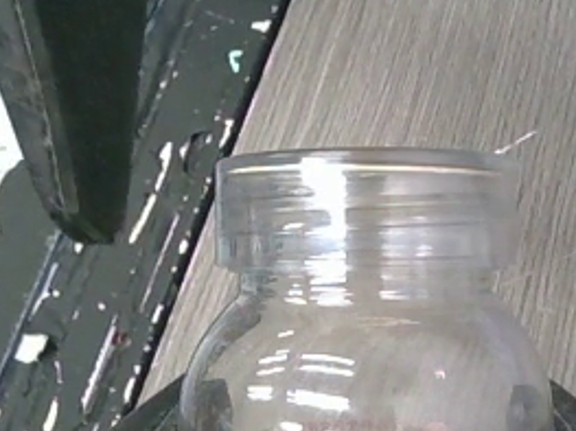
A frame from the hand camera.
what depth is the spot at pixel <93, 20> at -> approximately 128 millimeters
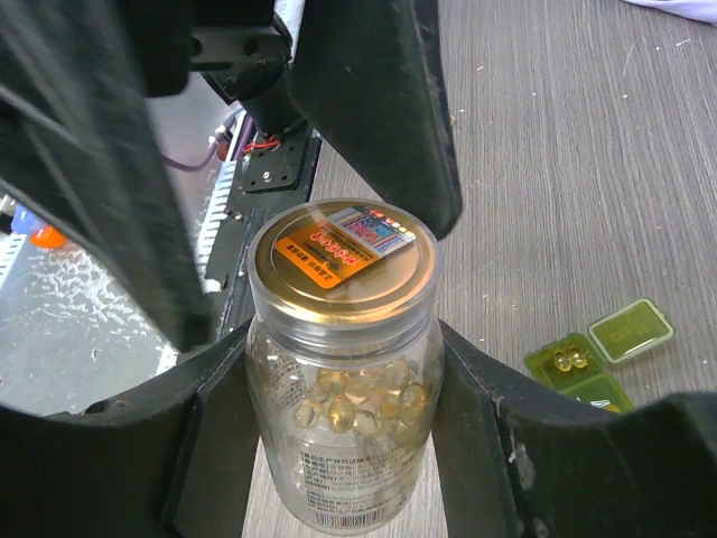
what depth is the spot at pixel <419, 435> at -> approximately 106 millimeters
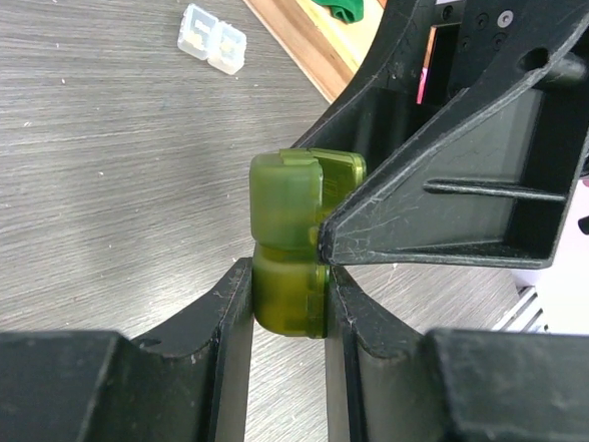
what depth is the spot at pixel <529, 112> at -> approximately 125 millimeters
